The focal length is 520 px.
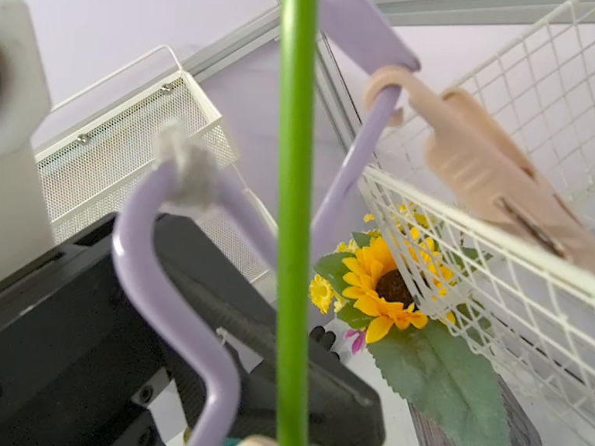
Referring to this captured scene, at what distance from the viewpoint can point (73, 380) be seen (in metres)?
0.14

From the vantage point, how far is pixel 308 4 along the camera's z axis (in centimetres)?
5.9

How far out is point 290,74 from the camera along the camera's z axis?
62 millimetres

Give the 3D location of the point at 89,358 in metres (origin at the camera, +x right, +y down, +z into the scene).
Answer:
(-0.056, 0.033, 0.141)

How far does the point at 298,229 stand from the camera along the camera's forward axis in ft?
0.22

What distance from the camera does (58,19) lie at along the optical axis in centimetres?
57.3

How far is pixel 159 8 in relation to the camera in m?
0.60

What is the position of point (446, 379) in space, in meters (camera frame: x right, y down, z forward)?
(0.085, 0.082, 0.306)

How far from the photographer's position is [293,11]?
59mm

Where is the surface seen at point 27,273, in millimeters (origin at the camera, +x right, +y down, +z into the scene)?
(-71, 12, 137)

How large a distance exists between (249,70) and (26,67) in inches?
23.11

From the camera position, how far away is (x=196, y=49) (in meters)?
0.63

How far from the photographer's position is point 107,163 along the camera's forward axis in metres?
0.62
